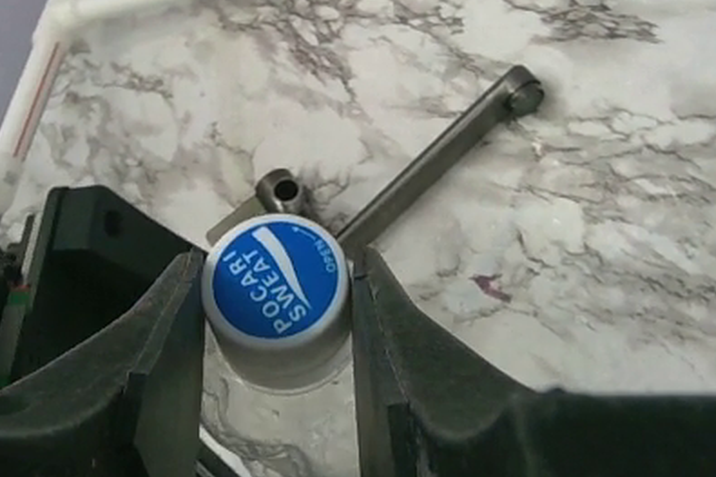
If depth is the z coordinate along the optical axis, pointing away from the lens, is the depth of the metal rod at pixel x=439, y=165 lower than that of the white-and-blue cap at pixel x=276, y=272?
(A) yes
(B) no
B
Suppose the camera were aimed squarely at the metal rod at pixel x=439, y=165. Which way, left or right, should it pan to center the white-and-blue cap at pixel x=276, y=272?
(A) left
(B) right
A
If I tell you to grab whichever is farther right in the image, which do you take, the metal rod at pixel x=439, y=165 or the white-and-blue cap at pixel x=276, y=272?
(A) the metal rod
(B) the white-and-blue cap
A
